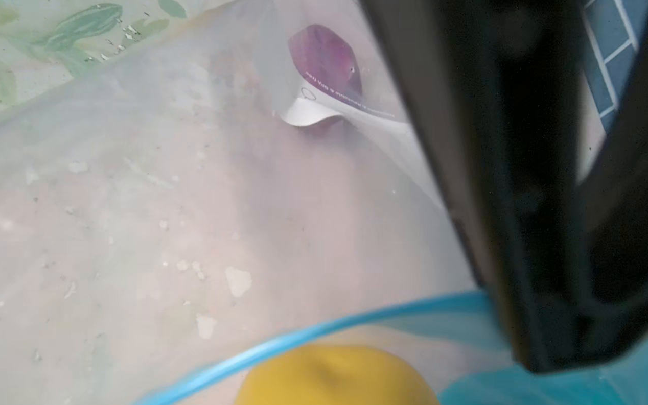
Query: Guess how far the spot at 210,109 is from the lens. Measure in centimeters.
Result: 29.2cm.
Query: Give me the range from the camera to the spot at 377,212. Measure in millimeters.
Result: 296mm.
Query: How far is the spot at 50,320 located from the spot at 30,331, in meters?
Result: 0.010m.
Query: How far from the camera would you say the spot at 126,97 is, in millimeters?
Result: 276mm.
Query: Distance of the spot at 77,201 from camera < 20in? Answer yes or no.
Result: Yes.
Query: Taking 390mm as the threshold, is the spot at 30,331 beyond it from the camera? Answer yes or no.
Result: No.
